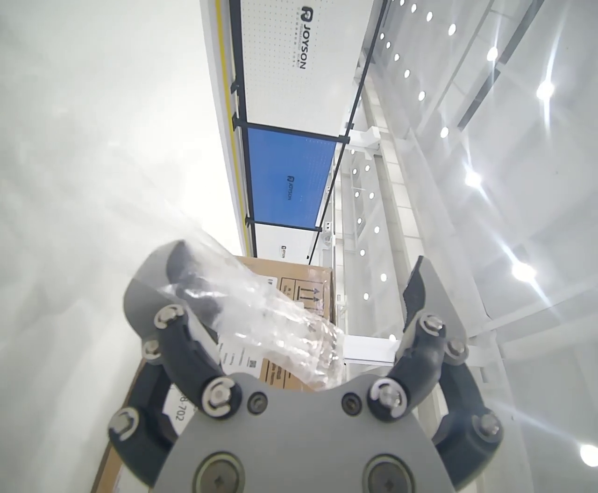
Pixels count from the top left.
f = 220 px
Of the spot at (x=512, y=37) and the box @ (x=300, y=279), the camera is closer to the box @ (x=300, y=279).
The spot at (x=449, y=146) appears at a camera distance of 5.15 metres.
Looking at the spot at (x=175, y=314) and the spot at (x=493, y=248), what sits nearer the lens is the spot at (x=175, y=314).
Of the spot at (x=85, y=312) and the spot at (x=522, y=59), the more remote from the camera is the spot at (x=522, y=59).
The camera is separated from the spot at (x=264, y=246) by 3.76 metres.
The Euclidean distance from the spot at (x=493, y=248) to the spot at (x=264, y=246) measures 4.26 metres.
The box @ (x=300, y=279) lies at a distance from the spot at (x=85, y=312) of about 0.18 metres.
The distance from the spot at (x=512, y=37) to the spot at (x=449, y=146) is 2.27 metres.
